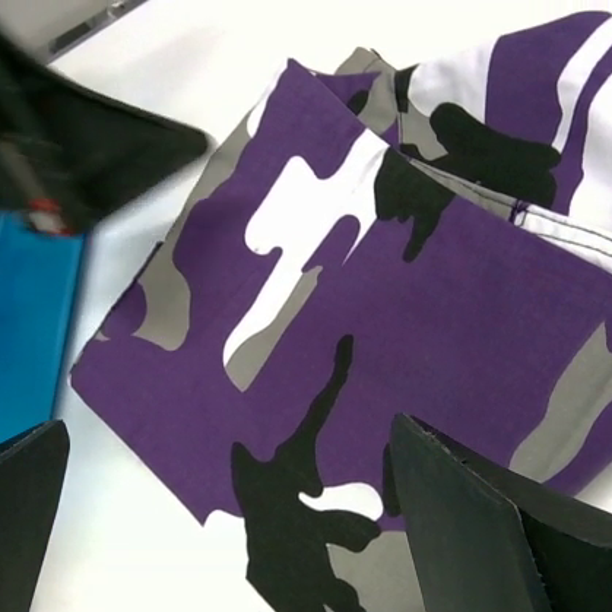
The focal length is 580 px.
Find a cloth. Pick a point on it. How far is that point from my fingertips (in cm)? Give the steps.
Where the fingertips would meet: at (227, 429), depth ~ 14.9 cm
Cloth: at (406, 292), depth ~ 26.7 cm
Forward = object depth - fingertip depth = 26.7 - 14.9 = 11.8 cm
Right of the fingertips ~ 7.8 cm
Down from the fingertips ~ -4.8 cm
Distance = sqrt(forward**2 + right**2 + down**2) = sqrt(11.8**2 + 7.8**2 + (-4.8)**2) = 14.9 cm
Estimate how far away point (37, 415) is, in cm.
42.4
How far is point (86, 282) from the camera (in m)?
0.472
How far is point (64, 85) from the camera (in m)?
0.247
